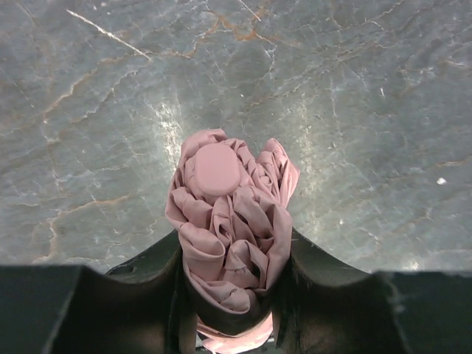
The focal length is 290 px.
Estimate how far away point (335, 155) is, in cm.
25.3
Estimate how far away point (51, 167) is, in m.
0.247
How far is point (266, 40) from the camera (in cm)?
22.3
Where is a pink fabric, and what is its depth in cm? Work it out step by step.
Location: (234, 232)
Opposite edges: (218, 306), (238, 139)
Apparent size = √((238 − 218)² + (306 − 139)²) = 168 px
Real size ≈ 6.0 cm
Distance from the camera = focal length × real size / apparent size = 290 × 6.0 / 168 = 10.4 cm
